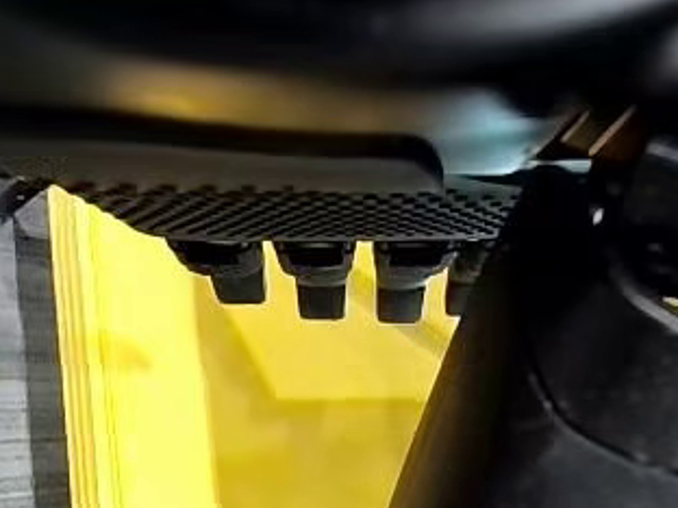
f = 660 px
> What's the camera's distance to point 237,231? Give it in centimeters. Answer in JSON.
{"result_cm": 10.6}
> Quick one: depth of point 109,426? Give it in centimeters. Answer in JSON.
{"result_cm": 49.5}
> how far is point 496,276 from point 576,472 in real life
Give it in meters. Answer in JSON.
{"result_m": 0.026}
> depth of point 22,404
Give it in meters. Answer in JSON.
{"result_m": 0.636}
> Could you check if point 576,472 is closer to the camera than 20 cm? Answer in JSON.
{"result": true}
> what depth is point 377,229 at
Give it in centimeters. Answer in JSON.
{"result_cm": 10.3}
